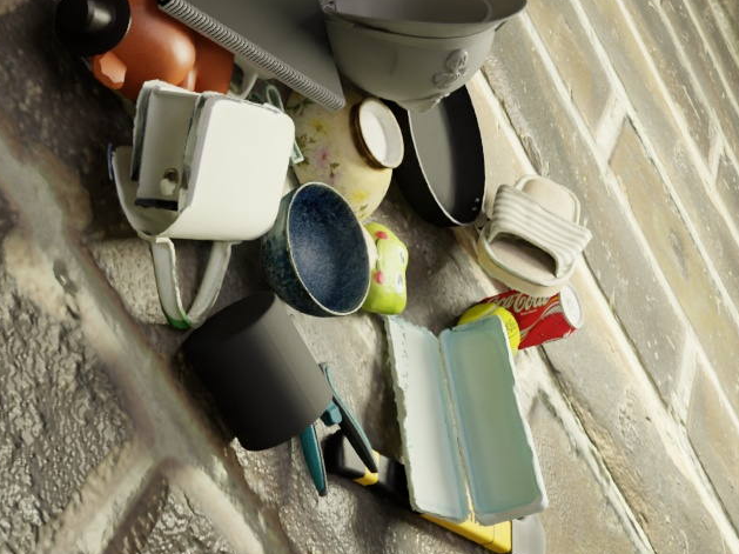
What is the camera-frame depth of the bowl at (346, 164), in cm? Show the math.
Opposite edges: (360, 95), (360, 220)
True size parallel to the image plane ≈ 11.9 cm
Apparent size = 220 − 95 = 125 px
Focal length ≈ 1080 px
Distance = focal length × true size ÷ apparent size = 1080 × 11.9 ÷ 125 = 102.8 cm
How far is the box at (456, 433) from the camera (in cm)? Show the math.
Opposite edges: (453, 326), (488, 525)
True size parallel to the image plane ≈ 18.3 cm
Apparent size = √((488 − 453)² + (525 − 326)²) = 202 px
Distance = focal length × true size ÷ apparent size = 1080 × 18.3 ÷ 202 = 97.8 cm
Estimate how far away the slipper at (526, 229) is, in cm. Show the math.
Opposite edges: (559, 183), (505, 284)
True size parallel to the image plane ≈ 12.5 cm
Apparent size = √((559 − 505)² + (284 − 183)²) = 115 px
Distance = focal length × true size ÷ apparent size = 1080 × 12.5 ÷ 115 = 117.4 cm
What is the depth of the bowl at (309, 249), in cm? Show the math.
Opposite edges: (315, 182), (315, 316)
True size parallel to the image plane ≈ 11.2 cm
Apparent size = 316 − 182 = 134 px
Distance = focal length × true size ÷ apparent size = 1080 × 11.2 ÷ 134 = 90.3 cm
